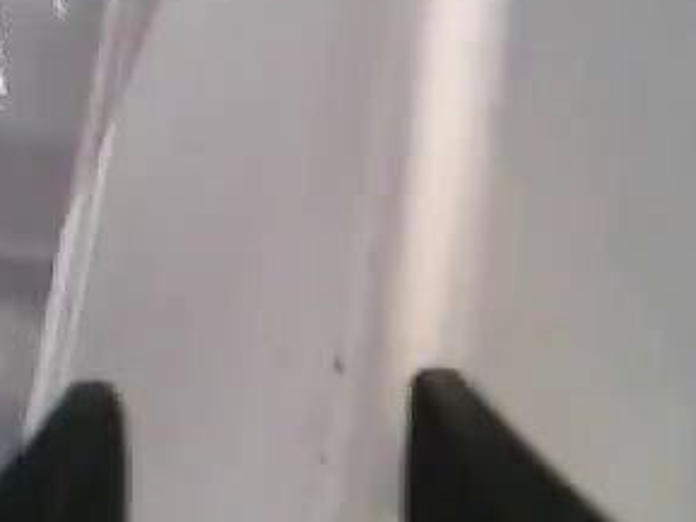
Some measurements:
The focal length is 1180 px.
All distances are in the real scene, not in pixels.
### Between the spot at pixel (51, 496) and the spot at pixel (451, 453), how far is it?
About 0.03 meters.

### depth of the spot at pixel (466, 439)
Around 0.10 meters.

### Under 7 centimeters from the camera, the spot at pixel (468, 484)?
no

